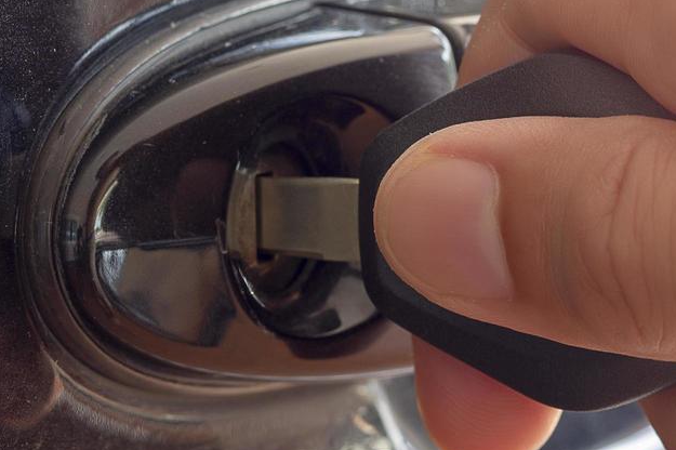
> What's the distance to the chrome bezel around lock from the camera position (centimeters)? Just the number.
22.4
> depth of the car key
Report lengths in centimeters. Just the number.
22.1
> What would you say the width of the car key is (centimeters)? Just the number.
3.7
> Determine the physical width of the metal key blade. Report lengths in centimeters. Just the number.
0.9
